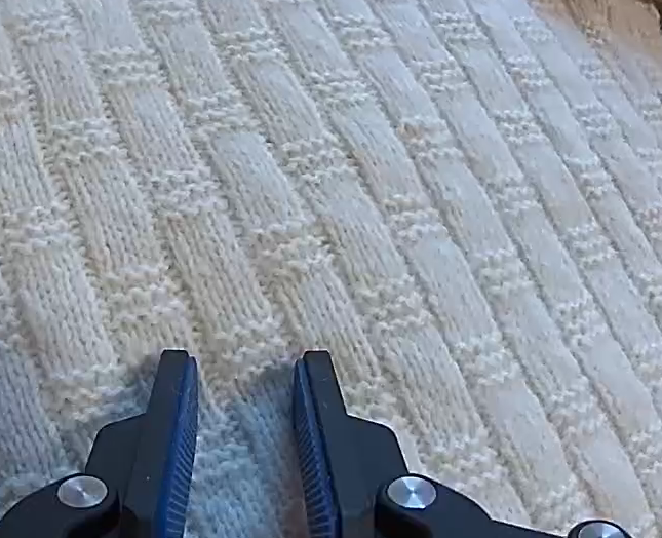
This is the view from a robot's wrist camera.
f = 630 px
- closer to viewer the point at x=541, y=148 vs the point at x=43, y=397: The point at x=43, y=397
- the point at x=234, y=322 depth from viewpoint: 12 cm
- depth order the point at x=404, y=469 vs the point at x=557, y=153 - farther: The point at x=557, y=153
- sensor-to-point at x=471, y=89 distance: 17 cm
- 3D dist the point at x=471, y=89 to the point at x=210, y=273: 9 cm
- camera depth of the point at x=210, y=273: 13 cm
